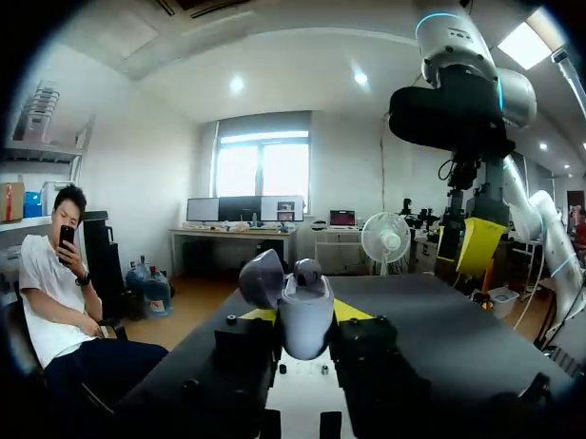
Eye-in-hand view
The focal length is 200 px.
Q1. Is the spot at (x=327, y=101) less than 2 m away from where the picture was taken? Write 1 for yes and 0 for no.
A1. 0

Q2. Verify: the spot at (x=224, y=75) has smaller depth from the camera than the spot at (x=270, y=111). Write 1 for yes and 0 for no.
A2. 1

Q3. Distance of the spot at (x=368, y=147) from camera < 1 m? Write 1 for yes and 0 for no.
A3. 0

